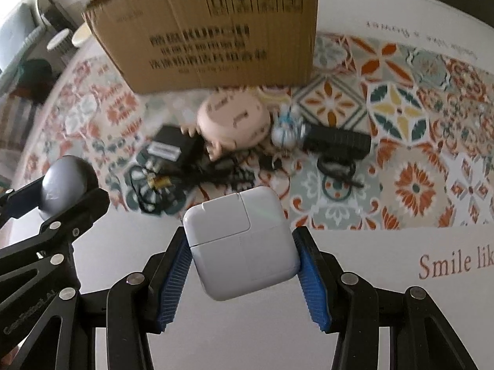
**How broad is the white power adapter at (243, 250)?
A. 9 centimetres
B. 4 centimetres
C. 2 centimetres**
B.

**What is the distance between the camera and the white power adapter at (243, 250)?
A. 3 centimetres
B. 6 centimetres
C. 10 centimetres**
C.

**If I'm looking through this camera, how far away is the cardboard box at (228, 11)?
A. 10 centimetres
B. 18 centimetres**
B.

